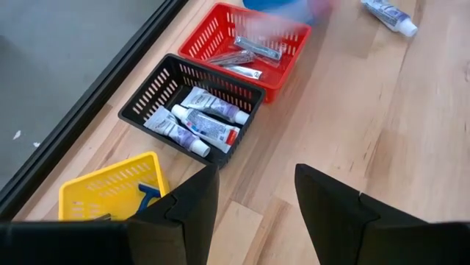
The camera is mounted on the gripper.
On the horizontal axis of the image, the gripper is positioned relative to the white tube at (x=214, y=132) on the right.
To align with the gripper, the red basket at (x=209, y=43) must be shifted in the image frame to the right.
Since the red basket at (x=209, y=43) won't move, the yellow basket at (x=103, y=192) must go to the right in the image to meet it.
